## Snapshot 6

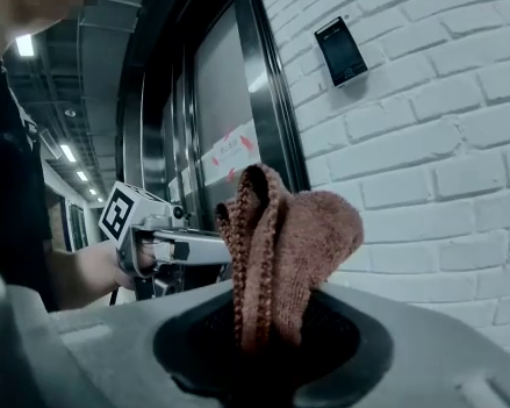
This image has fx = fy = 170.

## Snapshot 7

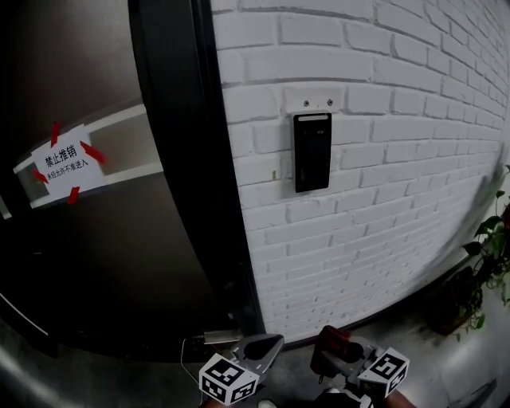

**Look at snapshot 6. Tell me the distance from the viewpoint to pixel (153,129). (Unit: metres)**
2.14 m

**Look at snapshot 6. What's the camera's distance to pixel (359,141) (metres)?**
0.28 m

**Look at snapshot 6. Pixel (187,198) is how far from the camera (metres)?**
1.33 m

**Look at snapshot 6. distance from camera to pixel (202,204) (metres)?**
1.24 m

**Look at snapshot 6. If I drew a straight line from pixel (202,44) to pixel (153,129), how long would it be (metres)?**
1.40 m

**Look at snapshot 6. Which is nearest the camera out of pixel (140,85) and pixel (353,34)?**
pixel (353,34)

